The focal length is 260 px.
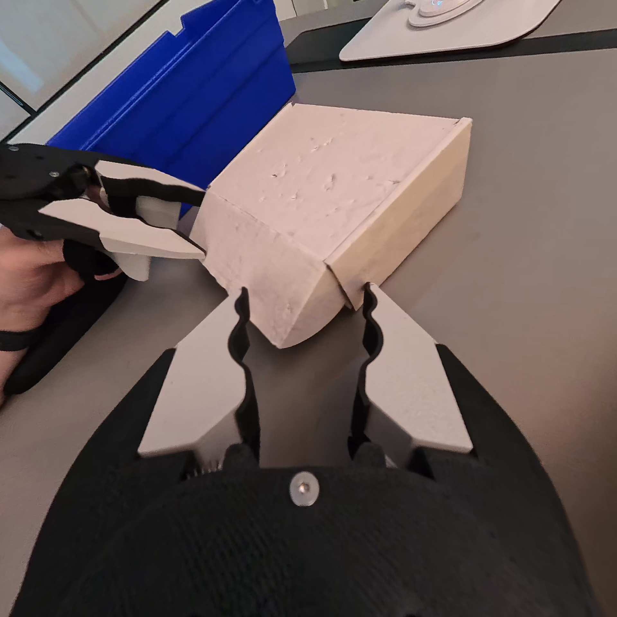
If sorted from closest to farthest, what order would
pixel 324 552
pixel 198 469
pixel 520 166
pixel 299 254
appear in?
1. pixel 324 552
2. pixel 198 469
3. pixel 299 254
4. pixel 520 166

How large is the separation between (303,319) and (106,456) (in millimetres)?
94

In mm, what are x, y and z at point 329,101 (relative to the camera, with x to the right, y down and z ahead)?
(25, -245, 306)

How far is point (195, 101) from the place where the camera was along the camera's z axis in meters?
0.27

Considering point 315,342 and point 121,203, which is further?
point 121,203

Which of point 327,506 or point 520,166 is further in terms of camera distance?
point 520,166

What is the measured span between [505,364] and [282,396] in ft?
0.39

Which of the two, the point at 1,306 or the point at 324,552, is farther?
the point at 1,306

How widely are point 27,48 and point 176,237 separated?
2909 millimetres

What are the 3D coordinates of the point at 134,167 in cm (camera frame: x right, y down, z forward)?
(-14.8, -12.0, 22.0)

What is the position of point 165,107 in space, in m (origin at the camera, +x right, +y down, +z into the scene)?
(-0.141, -0.198, 0.255)

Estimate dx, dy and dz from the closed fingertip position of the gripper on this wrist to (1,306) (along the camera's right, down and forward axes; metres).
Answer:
(-0.271, 0.012, 0.077)

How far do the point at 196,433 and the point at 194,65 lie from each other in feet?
1.12

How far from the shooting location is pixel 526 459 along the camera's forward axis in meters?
0.06

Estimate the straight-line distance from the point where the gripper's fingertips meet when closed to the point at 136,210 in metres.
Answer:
0.19

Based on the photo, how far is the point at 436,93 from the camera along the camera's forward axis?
236 mm

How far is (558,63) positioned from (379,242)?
22.1 cm

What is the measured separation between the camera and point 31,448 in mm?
233

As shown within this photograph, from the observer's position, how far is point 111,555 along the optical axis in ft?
0.14

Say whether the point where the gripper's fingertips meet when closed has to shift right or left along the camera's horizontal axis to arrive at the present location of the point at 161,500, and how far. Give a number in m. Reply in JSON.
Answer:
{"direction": "left", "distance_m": 0.026}

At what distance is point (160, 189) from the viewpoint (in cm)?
22.1

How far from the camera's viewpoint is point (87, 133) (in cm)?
36.7

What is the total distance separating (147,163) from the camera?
0.877ft

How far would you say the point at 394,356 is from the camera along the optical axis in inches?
3.40

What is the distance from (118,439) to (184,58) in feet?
1.09

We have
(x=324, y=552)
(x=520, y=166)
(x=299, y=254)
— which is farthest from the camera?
(x=520, y=166)

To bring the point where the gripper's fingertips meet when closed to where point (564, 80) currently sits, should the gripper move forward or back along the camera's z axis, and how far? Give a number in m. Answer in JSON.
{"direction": "forward", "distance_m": 0.034}
